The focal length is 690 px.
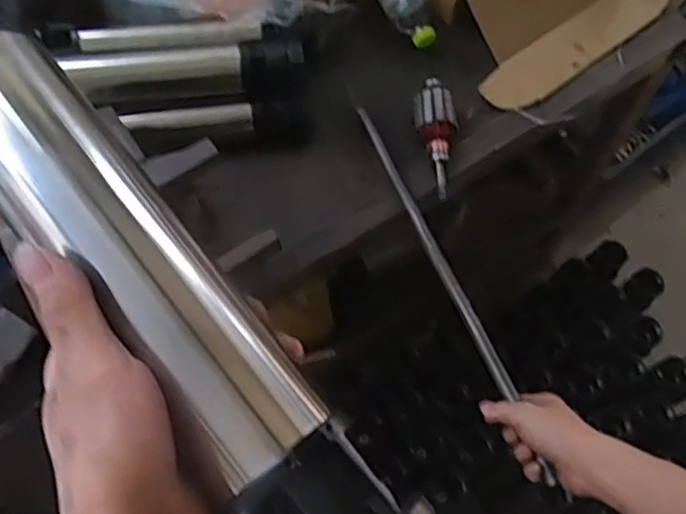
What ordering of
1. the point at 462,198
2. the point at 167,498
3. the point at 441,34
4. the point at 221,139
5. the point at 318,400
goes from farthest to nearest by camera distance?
the point at 462,198, the point at 441,34, the point at 221,139, the point at 318,400, the point at 167,498

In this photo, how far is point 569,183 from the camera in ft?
4.823

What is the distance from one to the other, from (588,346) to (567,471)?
1.982 feet

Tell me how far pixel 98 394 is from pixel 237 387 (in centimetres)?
5.5

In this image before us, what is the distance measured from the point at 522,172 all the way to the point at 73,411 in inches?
51.08

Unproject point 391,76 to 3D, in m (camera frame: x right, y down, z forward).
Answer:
(0.066, -0.245, 0.910)

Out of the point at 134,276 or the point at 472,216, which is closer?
the point at 134,276

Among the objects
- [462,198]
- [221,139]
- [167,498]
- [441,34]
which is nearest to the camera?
[167,498]

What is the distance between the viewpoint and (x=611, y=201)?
1638 mm

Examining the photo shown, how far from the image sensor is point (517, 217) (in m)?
1.457

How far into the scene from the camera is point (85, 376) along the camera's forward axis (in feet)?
0.853

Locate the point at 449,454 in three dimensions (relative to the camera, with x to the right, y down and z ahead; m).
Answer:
(0.169, 0.310, 1.102)

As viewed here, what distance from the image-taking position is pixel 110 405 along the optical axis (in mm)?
255

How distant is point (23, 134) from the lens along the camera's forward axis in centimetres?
31.4

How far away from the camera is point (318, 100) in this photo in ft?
2.884

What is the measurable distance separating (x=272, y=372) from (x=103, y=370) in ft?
0.222

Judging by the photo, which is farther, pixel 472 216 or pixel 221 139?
pixel 472 216

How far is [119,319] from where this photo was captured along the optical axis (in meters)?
0.281

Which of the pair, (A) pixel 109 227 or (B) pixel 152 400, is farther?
(A) pixel 109 227

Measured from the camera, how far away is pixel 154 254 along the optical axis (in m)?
0.301

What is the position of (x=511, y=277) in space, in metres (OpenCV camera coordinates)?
(0.357, 0.040, 1.454)

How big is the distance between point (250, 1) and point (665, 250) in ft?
4.292

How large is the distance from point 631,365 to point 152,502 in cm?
106.8
